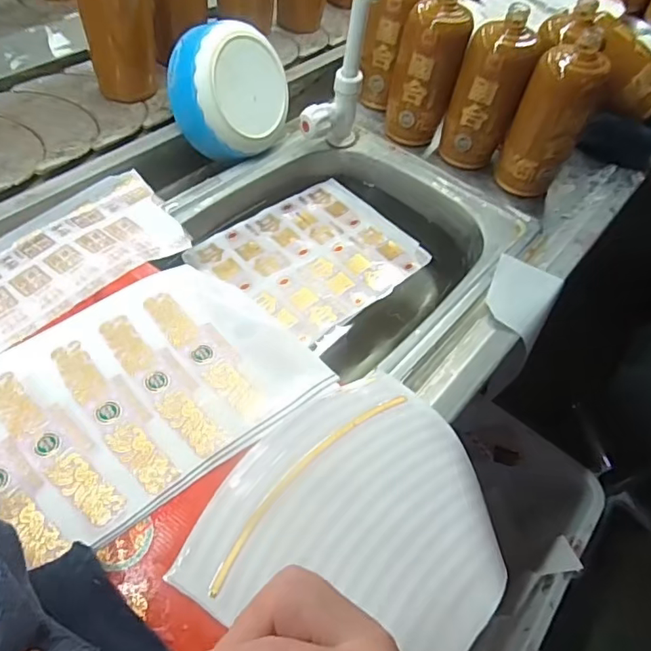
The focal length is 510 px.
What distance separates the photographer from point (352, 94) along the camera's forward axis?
701 millimetres

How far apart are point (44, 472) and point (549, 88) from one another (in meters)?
0.674

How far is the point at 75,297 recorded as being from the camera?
500 millimetres

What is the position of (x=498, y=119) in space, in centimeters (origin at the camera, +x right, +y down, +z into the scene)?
(22.1, -26.4, 70.5)

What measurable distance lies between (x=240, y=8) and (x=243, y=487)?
0.693m

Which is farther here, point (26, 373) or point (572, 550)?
point (572, 550)

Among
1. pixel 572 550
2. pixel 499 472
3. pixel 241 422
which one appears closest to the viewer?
pixel 241 422

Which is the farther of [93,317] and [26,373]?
[93,317]

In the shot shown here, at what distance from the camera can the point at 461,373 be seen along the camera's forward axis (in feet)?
1.694

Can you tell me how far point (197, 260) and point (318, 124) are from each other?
0.243 m

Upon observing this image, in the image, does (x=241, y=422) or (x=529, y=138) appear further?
(x=529, y=138)

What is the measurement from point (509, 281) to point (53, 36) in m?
0.711

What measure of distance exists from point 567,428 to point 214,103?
1253mm

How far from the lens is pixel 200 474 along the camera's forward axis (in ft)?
1.324

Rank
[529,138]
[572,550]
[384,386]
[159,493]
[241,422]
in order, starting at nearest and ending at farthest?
[159,493] < [241,422] < [384,386] < [529,138] < [572,550]

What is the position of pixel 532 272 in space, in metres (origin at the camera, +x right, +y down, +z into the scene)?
(0.234, -0.057, 0.611)

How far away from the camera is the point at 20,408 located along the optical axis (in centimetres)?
41.8

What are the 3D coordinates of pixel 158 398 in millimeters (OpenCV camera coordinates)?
(-148, 66, 441)

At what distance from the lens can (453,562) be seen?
39.2 cm

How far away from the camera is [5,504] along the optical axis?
0.371m

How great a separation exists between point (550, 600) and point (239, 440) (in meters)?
0.651

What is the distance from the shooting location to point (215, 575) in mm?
356

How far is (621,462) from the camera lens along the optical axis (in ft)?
3.874
